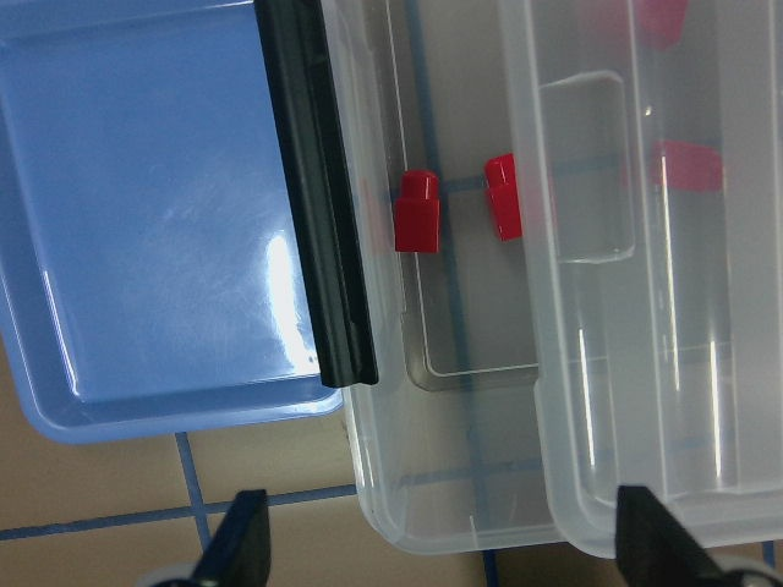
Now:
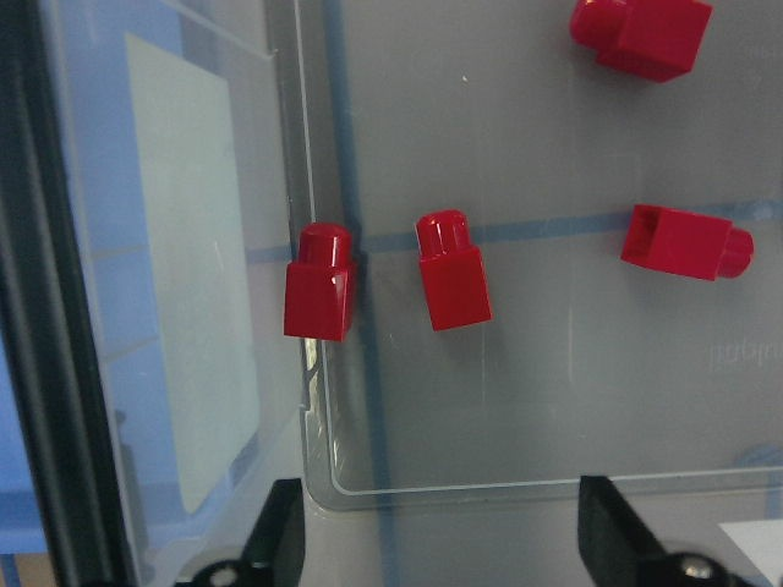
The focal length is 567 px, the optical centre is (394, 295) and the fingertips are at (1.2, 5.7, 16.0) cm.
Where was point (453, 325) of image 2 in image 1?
[515, 234]
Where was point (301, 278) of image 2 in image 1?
[405, 207]
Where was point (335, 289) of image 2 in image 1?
[430, 213]
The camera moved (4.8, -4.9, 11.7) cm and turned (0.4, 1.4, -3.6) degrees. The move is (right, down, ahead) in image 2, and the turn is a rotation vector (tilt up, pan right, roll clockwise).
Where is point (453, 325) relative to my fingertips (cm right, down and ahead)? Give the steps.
In image 1: (515, 234)
Lens distortion: small
Corrected for the turn = (515, 234) rotated by (-0.4, -1.4, 3.6) degrees = (504, 246)
Parallax in y = 246 - 325 = -79 px
Pixels from centre = 246 - 295 = -49 px
Depth = (focal length · move down - pixels from centre · move ahead) / parallax = (567 · (-4.9) - (-49) · 11.7) / (-79) = (-2778.3 - (-573.3)) / (-79) = -2205 / (-79) = 27.9 cm
Right of the camera = (x - centre x) · depth / focal length = (453 - 394) · 27.9 / 567 = 2.9 cm
Down from the camera = (y - centre y) · depth / focal length = (325 - 295) · 27.9 / 567 = 1.5 cm
From the fingertips = (right, down, depth) - fingertips = (2.9, 1.5, 27.9) - (1.2, 5.7, 16.0) = (1.7, -4.2, 11.9) cm
Between the fingers? no
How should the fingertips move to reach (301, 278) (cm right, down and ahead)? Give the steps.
In image 1: (405, 207)
Lens distortion: small
Corrected for the turn = (405, 207) rotated by (-0.4, -1.4, 3.6) degrees = (397, 212)
Parallax in x = 397 - 301 = 96 px
Pixels from centre = 397 - 394 = 3 px
Depth = (focal length · move right - pixels from centre · move ahead) / parallax = (567 · 4.8 - 3 · 11.7) / 96 = (2721.6 - 35.1) / 96 = 2686.5 / 96 = 28.0 cm
Right of the camera = (x - centre x) · depth / focal length = (301 - 394) · 28.0 / 567 = -4.6 cm
Down from the camera = (y - centre y) · depth / focal length = (278 - 295) · 28.0 / 567 = -0.8 cm
From the fingertips = (right, down, depth) - fingertips = (-4.6, -0.8, 28.0) - (1.2, 5.7, 16.0) = (-5.8, -6.5, 12.0) cm
Between the fingers? no
